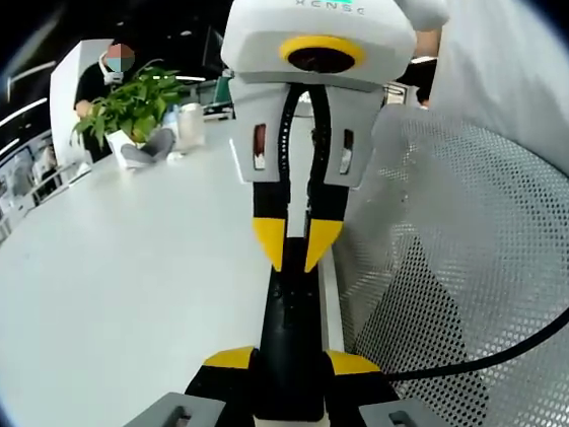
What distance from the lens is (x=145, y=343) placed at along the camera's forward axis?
0.113 m

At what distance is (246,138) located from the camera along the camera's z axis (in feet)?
0.371

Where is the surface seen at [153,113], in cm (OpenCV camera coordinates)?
(-38.6, -31.3, 50.2)

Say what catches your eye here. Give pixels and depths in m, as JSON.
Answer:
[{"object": "white counter", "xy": [112, 285], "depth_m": 0.158}, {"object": "black remote", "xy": [292, 337], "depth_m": 0.111}]

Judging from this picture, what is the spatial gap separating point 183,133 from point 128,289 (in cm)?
52.5

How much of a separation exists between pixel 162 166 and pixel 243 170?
0.472 metres

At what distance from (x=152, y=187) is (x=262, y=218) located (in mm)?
347

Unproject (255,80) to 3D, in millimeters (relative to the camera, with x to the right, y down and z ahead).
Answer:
(-15, -68, 93)

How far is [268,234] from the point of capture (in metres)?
0.136

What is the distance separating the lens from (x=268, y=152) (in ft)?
0.380

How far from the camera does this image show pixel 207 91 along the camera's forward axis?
454.8 cm

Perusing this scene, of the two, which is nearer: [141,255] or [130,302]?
[130,302]

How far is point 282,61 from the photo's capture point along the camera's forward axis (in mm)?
73

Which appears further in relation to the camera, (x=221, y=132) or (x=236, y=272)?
(x=221, y=132)

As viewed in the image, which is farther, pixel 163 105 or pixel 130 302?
pixel 163 105

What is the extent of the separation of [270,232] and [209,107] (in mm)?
1759

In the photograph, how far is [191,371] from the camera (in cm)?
10.0

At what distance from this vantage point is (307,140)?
67.3 cm
